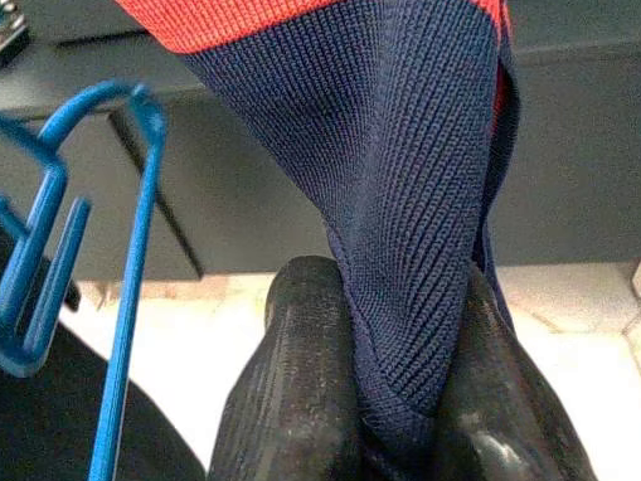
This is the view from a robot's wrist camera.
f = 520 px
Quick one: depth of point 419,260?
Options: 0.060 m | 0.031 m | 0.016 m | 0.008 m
0.060 m
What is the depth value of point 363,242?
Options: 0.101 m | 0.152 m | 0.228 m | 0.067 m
0.067 m
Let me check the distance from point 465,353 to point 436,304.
0.008 m
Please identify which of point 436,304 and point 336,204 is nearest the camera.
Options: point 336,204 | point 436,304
point 436,304
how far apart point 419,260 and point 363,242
0.010 m
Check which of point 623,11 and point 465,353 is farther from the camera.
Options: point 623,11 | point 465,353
point 623,11
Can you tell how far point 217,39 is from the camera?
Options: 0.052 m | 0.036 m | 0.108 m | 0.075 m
0.075 m
